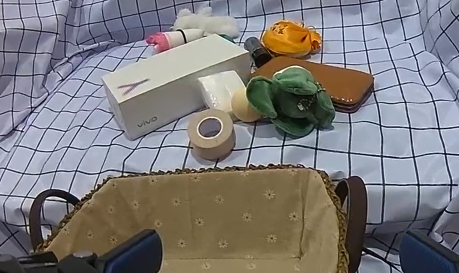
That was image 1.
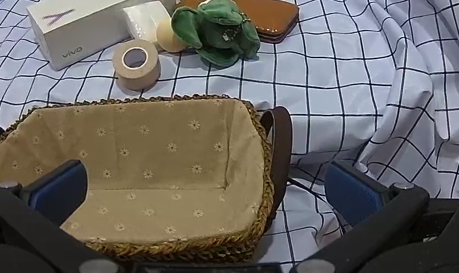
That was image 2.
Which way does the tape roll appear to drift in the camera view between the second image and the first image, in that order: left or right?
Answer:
right
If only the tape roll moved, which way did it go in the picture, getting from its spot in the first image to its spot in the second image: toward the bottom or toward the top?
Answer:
toward the top
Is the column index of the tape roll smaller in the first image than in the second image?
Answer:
no
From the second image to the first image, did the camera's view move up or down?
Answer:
up
